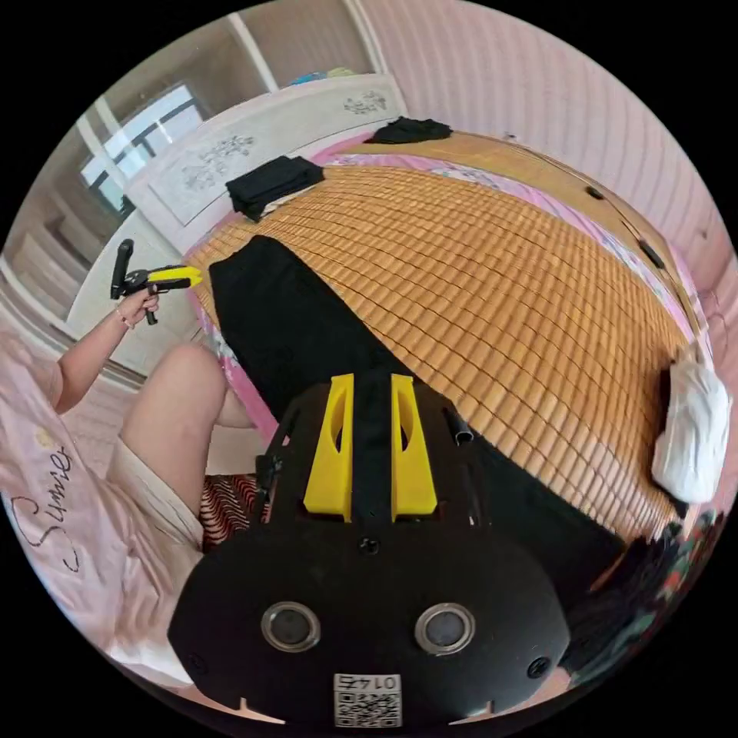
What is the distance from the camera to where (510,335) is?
0.295m

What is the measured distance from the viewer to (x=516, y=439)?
242mm

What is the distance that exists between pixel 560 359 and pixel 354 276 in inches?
15.89

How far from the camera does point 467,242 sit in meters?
0.388

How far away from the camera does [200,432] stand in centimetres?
38.3

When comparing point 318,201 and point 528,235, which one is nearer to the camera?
point 528,235

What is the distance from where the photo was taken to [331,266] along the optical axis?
1.427 ft

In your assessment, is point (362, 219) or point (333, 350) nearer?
point (333, 350)

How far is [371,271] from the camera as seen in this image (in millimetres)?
404

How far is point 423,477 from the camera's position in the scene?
0.066 metres

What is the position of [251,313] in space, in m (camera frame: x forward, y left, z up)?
(0.426, 0.259, 0.138)

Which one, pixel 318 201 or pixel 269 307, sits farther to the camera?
pixel 318 201

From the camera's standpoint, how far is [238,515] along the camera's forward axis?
0.374 m

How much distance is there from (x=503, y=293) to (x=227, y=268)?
29.14 inches

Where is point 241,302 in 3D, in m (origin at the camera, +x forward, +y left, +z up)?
(0.452, 0.307, 0.177)

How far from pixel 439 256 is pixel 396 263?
0.090 meters

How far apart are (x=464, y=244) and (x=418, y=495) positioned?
19.44 inches

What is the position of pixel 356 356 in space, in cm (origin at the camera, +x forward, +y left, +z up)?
(33.2, 1.9, 3.0)

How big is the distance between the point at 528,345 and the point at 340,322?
0.313 metres

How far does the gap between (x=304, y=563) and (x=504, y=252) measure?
539 mm

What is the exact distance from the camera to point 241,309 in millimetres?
444
